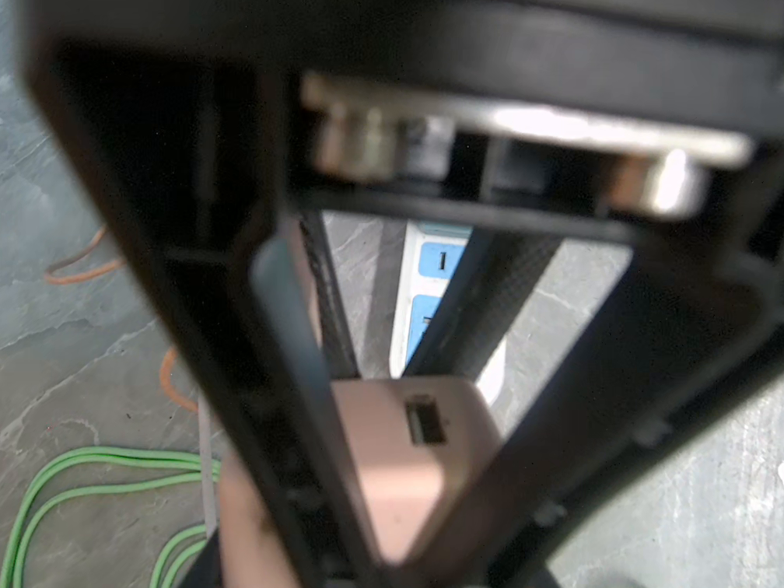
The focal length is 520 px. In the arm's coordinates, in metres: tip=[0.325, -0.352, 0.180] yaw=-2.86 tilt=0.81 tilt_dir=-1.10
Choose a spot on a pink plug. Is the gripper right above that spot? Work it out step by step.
Pink plug: at (409, 498)
Where the gripper would land: (373, 540)
Error right in the image: about 0.010 m
Error up in the image: about 0.010 m
Image right, in the arm's axes = (cos(yaw), sin(yaw)) = (cos(-2.86), sin(-2.86)) = (-0.961, -0.278)
Image up, in the arm's axes = (-sin(yaw), cos(yaw)) = (0.278, -0.961)
Move = error right * image right + error up * image up = 0.010 * (-0.961, -0.278) + 0.010 * (0.278, -0.961) = (-0.007, -0.012) m
Goal = tip + move = (0.325, -0.352) + (-0.007, -0.012) = (0.318, -0.364) m
Distance to move = sqrt((-0.007)^2 + (-0.012)^2) = 0.014 m
Lined up (within 0.02 m)? 0.014 < 0.02, so yes
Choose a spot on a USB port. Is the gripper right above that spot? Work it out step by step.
USB port: at (425, 421)
Where the gripper would land: (373, 540)
Error right in the image: about 0.013 m
Error up in the image: about 0.018 m
Image right, in the arm's axes = (cos(yaw), sin(yaw)) = (cos(-2.86), sin(-2.86)) = (-0.961, -0.278)
Image up, in the arm's axes = (-sin(yaw), cos(yaw)) = (0.278, -0.961)
Move = error right * image right + error up * image up = 0.013 * (-0.961, -0.278) + 0.018 * (0.278, -0.961) = (-0.007, -0.021) m
Goal = tip + move = (0.325, -0.352) + (-0.007, -0.021) = (0.318, -0.373) m
Distance to move = sqrt((-0.007)^2 + (-0.021)^2) = 0.022 m
Lined up (within 0.02 m)? 0.022 >= 0.02, so no
